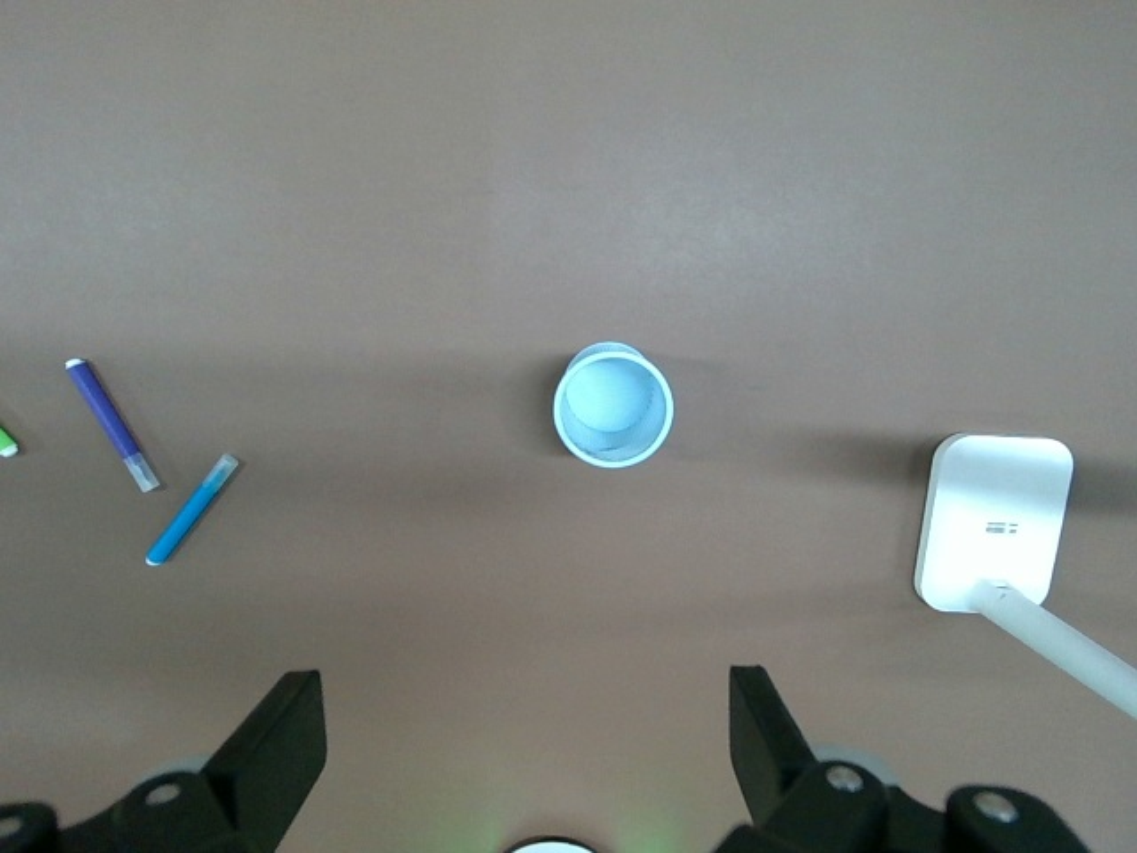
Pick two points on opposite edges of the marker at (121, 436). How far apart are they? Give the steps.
True span ≈ 13.1 cm
Edges: (73, 359), (153, 488)
Span in pixels = √((153 - 73)² + (488 - 359)²) = 152 px
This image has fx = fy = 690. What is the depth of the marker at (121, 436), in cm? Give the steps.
Distance = focal length · true span / span in pixels = 690 · 13.1 / 152 = 59.5 cm
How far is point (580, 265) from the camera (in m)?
0.59
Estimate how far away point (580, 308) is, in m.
0.60
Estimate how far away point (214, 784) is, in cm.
11.2
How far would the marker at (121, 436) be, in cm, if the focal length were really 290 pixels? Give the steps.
Distance = focal length · true span / span in pixels = 290 · 13.1 / 152 = 25.0 cm
